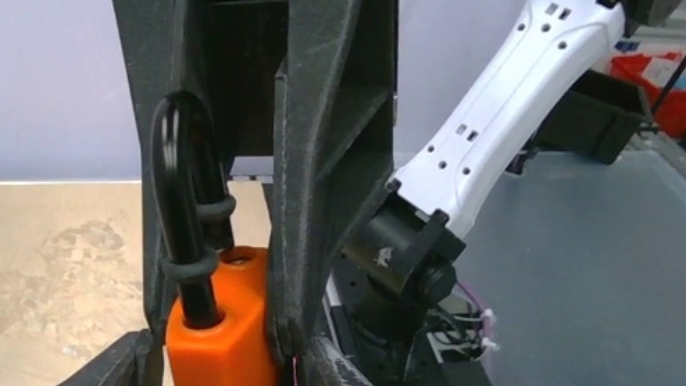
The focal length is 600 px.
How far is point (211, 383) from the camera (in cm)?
11.5
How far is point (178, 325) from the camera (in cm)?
11.8
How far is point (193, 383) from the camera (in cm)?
11.7
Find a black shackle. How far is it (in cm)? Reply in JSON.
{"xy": [186, 138], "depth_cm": 10.8}
